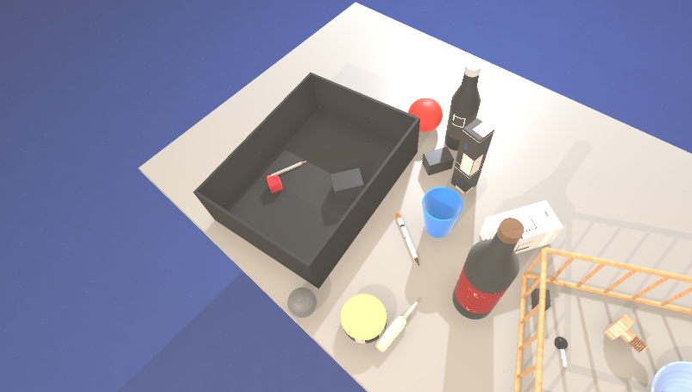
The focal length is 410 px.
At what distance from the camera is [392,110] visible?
2.953 ft

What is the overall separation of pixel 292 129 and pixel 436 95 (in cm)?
38.7

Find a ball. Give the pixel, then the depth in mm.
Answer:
[302,302], 753 mm

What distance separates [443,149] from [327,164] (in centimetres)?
27.4

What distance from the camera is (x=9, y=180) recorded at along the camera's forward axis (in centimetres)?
207.2

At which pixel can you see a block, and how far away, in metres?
[437, 161], 0.908 metres

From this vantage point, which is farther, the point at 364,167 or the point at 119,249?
the point at 119,249

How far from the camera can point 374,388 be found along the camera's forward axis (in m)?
0.72

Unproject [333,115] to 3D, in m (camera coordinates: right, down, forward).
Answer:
(-0.032, -0.210, 1.057)

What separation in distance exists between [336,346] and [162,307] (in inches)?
45.23

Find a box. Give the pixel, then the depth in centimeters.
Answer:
(347, 184), 88.7 centimeters

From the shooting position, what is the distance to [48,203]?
197.2 cm

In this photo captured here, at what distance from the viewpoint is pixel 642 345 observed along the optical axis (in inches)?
26.89

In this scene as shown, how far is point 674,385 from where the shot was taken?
0.67 metres

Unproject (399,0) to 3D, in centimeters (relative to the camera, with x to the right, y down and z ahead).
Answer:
(33.4, -122.8, 254.6)

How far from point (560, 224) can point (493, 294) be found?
238 millimetres

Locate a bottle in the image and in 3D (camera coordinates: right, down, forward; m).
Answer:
(488,271), at (0.208, 0.110, 0.592)

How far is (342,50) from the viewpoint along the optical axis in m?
1.19

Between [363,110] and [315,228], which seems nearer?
[315,228]

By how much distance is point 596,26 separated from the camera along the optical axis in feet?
7.38

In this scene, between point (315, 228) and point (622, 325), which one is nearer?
point (622, 325)
